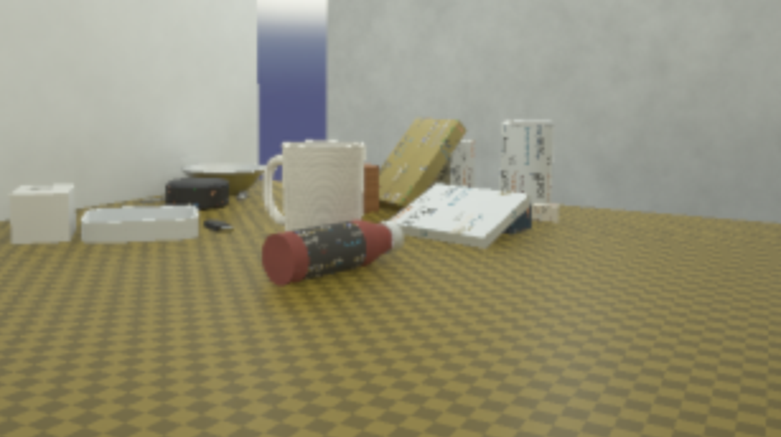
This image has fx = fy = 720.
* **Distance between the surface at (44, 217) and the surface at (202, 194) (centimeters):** 23.6
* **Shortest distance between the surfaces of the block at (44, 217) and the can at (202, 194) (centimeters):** 15.4
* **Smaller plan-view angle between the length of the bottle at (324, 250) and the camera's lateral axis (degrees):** 47
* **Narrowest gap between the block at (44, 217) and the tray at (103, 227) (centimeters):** 1.1
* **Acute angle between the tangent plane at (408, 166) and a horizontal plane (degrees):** 48
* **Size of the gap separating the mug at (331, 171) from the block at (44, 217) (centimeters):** 20.1
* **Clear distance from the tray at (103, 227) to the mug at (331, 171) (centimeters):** 8.4
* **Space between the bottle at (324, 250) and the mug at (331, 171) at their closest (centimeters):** 0.7
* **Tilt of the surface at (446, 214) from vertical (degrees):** 70
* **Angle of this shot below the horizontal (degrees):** 10
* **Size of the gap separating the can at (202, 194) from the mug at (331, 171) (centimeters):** 22.1
